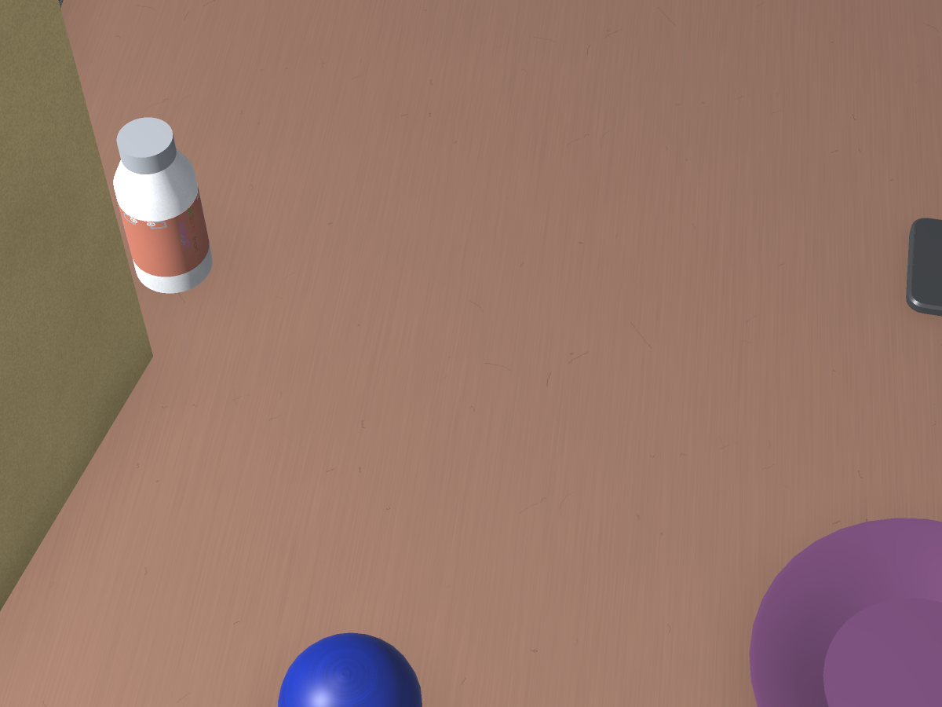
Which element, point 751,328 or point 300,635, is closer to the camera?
point 300,635

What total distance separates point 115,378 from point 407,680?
252 millimetres

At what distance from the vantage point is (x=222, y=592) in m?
0.845

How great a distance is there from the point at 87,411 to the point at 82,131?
163 mm

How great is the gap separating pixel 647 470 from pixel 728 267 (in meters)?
0.151

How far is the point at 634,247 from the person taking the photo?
0.981 metres

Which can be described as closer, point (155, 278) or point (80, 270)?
point (80, 270)

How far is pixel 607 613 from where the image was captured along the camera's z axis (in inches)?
32.92

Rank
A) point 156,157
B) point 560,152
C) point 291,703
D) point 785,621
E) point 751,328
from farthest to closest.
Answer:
point 560,152 → point 751,328 → point 156,157 → point 785,621 → point 291,703

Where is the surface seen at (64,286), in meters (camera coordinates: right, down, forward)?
(-0.197, -0.033, 0.809)

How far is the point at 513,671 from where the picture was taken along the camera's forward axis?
2.682 ft

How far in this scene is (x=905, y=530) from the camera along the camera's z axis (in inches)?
33.21

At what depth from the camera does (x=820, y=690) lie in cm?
80.5

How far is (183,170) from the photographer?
2.981 feet

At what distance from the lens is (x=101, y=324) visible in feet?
2.822

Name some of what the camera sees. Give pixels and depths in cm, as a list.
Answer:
- bottle (161, 208): 90.6 cm

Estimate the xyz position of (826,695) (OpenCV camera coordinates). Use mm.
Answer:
(171, 165, 804)

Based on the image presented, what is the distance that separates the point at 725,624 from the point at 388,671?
0.600 feet
